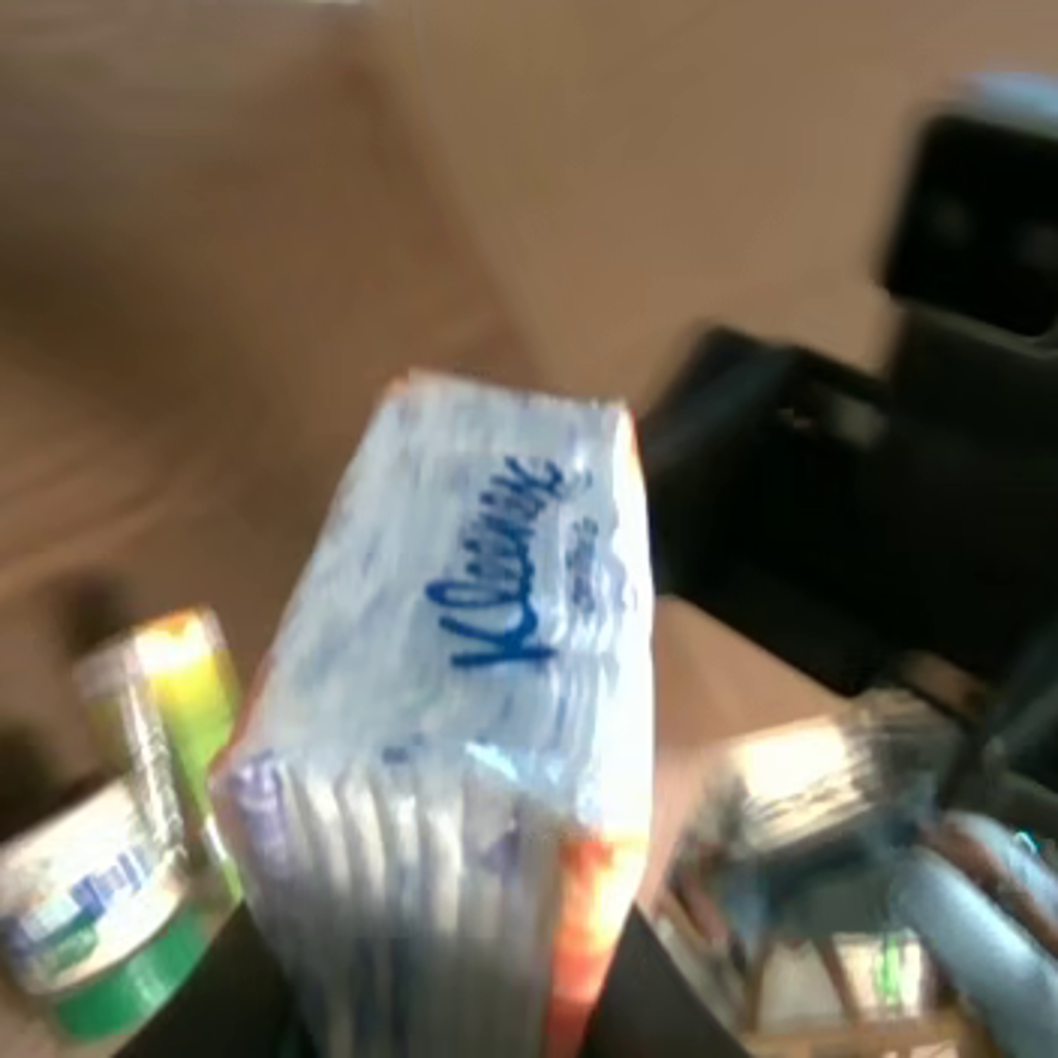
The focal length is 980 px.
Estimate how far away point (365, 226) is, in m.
0.802
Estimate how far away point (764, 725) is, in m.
0.972
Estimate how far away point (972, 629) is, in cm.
20.9
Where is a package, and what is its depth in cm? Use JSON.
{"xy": [431, 773], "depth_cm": 5.8}
